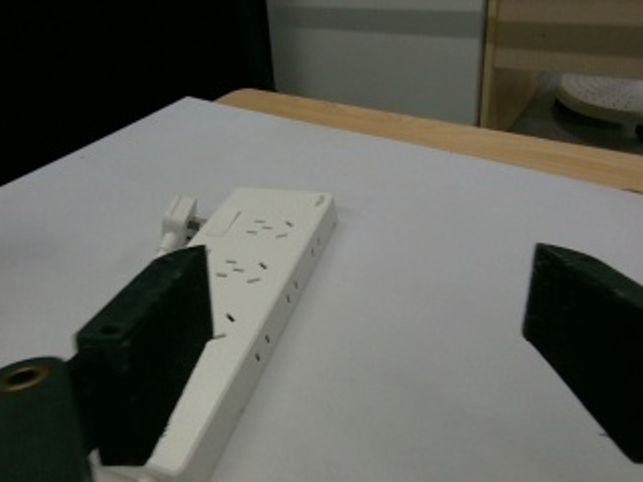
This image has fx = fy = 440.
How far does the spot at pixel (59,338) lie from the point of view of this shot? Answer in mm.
288 millimetres
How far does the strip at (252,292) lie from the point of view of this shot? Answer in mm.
260 millimetres
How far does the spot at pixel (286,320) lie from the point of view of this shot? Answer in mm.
266 millimetres
